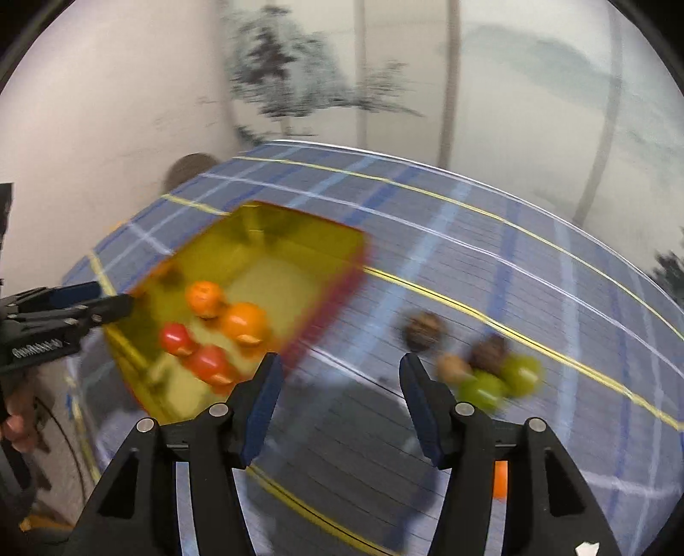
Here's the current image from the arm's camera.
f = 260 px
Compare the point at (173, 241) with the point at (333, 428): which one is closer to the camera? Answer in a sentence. The point at (333, 428) is in front.
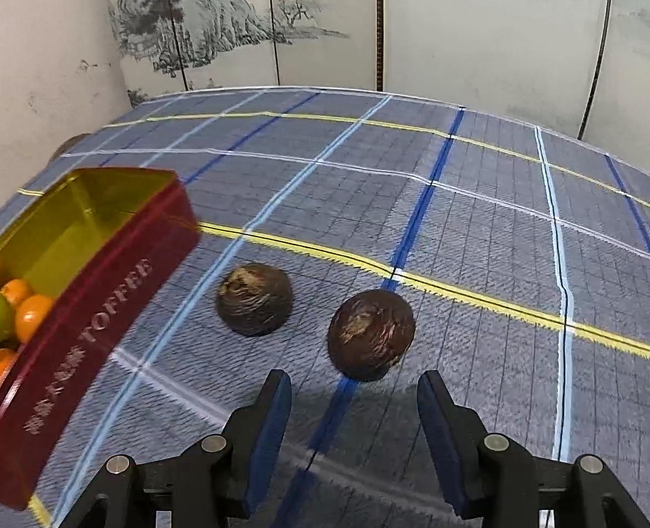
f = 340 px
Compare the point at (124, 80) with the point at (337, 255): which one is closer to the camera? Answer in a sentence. The point at (337, 255) is in front.
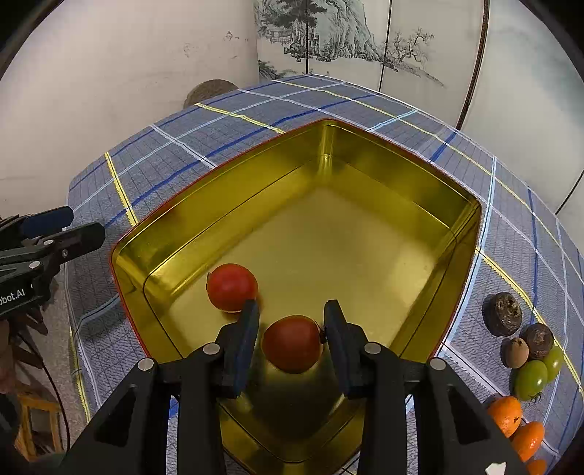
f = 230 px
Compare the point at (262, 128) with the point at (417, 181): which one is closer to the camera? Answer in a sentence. The point at (417, 181) is in front.
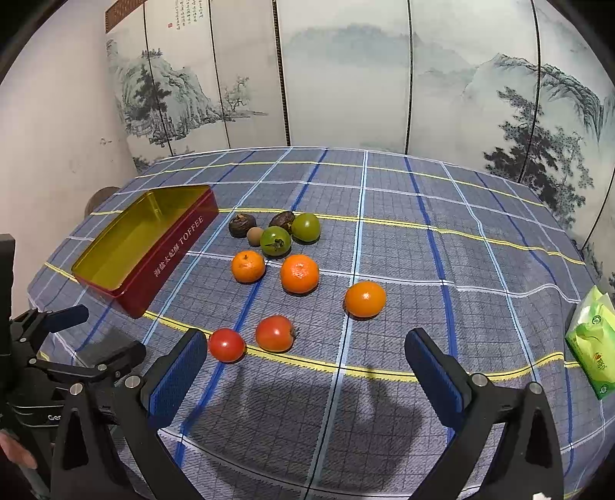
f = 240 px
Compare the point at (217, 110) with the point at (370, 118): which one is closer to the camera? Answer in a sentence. The point at (370, 118) is in front.
